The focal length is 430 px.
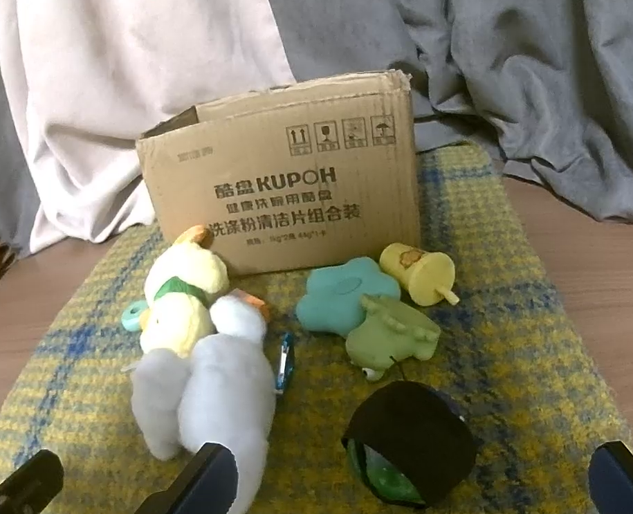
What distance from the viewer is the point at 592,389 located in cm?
21.2

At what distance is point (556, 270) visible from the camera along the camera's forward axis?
328mm

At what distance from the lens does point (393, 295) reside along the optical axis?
1.010 feet

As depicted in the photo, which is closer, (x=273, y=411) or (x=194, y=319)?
(x=273, y=411)

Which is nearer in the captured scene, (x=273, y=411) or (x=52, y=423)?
(x=273, y=411)

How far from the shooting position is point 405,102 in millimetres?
300

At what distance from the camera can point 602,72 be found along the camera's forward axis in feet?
1.127

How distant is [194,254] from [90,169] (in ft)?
1.280

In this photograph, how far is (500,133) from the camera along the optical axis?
528mm

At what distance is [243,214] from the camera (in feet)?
1.200

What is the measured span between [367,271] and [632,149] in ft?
1.058

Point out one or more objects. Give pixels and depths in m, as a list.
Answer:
- cardboard box [281, 187]: 0.348 m
- black pouch [412, 442]: 0.163 m

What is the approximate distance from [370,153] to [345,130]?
0.027 metres

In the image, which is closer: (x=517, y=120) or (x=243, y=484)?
(x=243, y=484)

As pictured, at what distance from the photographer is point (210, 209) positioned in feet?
1.200

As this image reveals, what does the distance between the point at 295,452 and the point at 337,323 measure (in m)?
0.097

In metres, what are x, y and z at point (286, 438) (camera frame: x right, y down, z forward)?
(-0.021, 0.107, 0.240)

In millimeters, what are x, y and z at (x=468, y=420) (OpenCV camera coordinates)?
(85, 93, 219)
